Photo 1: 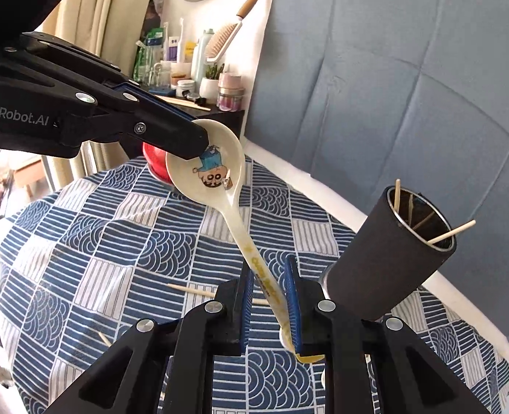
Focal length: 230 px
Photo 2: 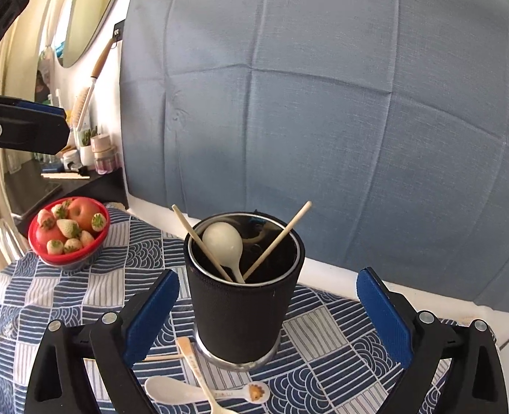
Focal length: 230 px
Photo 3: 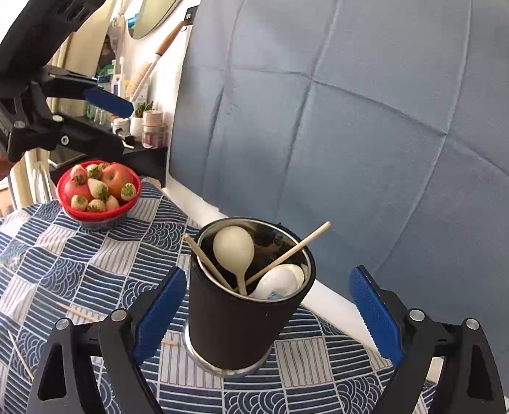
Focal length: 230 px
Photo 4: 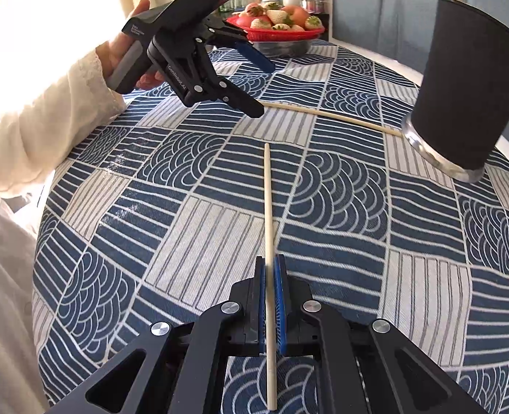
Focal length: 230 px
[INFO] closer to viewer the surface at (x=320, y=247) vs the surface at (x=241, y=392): The surface at (x=241, y=392)
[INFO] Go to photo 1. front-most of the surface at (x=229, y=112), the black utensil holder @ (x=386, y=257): The black utensil holder @ (x=386, y=257)
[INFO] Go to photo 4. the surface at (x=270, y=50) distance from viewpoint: 0.312m
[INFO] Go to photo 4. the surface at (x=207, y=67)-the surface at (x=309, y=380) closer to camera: The surface at (x=309, y=380)
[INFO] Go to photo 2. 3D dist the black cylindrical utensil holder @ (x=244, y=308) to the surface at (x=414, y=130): 0.298m
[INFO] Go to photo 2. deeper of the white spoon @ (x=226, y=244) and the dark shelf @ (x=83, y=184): The dark shelf
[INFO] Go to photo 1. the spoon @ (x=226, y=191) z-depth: 0.114m
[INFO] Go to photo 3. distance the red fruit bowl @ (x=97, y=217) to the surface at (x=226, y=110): 0.308m
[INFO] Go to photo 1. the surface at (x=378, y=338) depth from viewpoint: 0.062m
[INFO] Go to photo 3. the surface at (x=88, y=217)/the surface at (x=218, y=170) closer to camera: The surface at (x=88, y=217)
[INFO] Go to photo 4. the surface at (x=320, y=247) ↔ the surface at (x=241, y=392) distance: 0.098m
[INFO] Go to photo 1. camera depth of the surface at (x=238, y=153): 0.111m
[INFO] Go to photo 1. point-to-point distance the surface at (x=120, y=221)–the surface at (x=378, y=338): 0.343m
